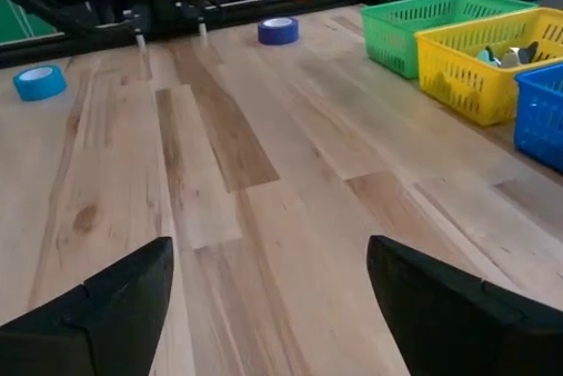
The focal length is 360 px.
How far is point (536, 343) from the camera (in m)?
0.05
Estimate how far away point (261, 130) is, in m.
0.35
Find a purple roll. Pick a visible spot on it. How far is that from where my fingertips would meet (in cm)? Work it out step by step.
Where the fingertips would meet: pixel (277, 249), depth ≈ 10.9 cm
Purple roll: pixel (277, 29), depth ≈ 52.9 cm
Ahead = object depth - fingertip depth = 52.9 - 10.9 = 42.0 cm
Right of the fingertips ≈ 4.1 cm
Down from the fingertips ≈ -25.3 cm
Straight-line distance = √(ahead² + right² + down²) = √(42.0² + 4.1² + (-25.3)²) = 49.2 cm
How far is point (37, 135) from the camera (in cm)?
39.1
